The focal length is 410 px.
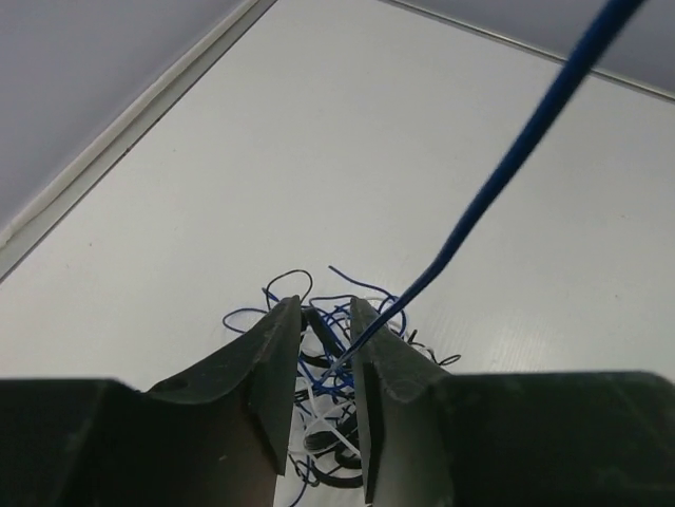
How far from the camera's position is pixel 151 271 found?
0.333 m

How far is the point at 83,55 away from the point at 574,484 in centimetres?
44.7

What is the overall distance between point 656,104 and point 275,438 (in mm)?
586

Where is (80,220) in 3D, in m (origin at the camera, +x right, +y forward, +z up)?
(-0.223, 0.351, 0.034)

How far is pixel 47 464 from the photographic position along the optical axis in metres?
0.030

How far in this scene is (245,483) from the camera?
0.236ft

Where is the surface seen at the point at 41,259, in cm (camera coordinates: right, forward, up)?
(-24.3, 33.2, 0.0)

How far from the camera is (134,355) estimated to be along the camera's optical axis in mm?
302

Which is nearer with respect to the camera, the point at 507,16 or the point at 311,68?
the point at 311,68

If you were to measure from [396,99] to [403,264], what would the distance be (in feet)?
0.661

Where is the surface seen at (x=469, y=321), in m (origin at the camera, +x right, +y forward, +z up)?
(0.105, 0.335, -0.050)

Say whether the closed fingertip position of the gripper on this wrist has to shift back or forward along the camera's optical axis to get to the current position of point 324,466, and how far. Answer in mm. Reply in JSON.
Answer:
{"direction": "forward", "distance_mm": 128}

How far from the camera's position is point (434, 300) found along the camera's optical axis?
1.119 ft

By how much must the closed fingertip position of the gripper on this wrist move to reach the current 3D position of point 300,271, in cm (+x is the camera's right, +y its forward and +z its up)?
(-2.8, 19.4, 0.6)

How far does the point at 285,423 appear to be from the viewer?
11.8 centimetres

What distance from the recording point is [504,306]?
0.343m

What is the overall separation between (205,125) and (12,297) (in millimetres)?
223

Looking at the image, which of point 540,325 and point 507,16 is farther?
point 507,16

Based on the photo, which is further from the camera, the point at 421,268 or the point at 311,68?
the point at 311,68

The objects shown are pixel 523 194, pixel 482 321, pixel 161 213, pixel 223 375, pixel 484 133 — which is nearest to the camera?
pixel 223 375

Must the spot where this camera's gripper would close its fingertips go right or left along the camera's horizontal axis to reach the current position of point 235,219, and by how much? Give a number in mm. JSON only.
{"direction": "left", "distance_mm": 86}

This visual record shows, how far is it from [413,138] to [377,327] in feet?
1.158

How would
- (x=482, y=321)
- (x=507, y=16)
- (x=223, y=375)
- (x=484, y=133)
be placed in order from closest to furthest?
(x=223, y=375) < (x=482, y=321) < (x=484, y=133) < (x=507, y=16)

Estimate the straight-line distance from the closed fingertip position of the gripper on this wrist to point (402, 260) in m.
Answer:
0.216

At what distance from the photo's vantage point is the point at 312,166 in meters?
0.396

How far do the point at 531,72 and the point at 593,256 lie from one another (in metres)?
0.249

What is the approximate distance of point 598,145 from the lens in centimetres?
44.0
